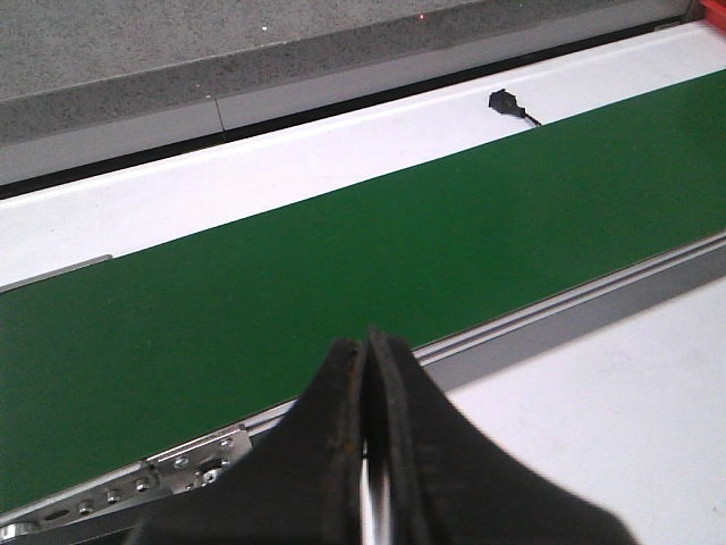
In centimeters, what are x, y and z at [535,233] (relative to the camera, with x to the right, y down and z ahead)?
(11.8, -1.0, 38.4)

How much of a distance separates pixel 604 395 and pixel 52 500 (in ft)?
1.090

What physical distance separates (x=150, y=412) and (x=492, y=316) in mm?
206

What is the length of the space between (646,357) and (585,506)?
1.243ft

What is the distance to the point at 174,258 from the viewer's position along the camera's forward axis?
38.2 cm

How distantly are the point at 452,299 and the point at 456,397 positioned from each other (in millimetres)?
77

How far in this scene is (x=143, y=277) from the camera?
372mm

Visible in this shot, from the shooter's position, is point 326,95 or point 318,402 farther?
point 326,95

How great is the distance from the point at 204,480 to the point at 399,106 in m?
0.424

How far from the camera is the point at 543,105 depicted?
596mm

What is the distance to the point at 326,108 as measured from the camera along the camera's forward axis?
23.54 inches

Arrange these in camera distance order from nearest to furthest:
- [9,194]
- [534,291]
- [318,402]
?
[318,402], [534,291], [9,194]

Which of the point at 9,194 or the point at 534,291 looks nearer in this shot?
the point at 534,291

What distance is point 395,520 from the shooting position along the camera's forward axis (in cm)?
7.3

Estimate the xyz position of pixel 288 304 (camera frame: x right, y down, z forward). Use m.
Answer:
(-0.048, 0.037, 0.354)

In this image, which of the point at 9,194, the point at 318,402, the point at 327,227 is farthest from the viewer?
the point at 9,194

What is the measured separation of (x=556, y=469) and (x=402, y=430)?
0.309 meters

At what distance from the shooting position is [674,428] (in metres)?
0.360

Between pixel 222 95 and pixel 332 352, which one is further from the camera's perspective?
pixel 222 95

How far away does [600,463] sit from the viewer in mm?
347

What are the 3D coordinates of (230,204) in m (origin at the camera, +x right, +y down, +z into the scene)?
(-0.122, -0.039, 0.512)

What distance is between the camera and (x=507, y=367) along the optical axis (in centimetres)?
39.4

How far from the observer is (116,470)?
0.949 feet
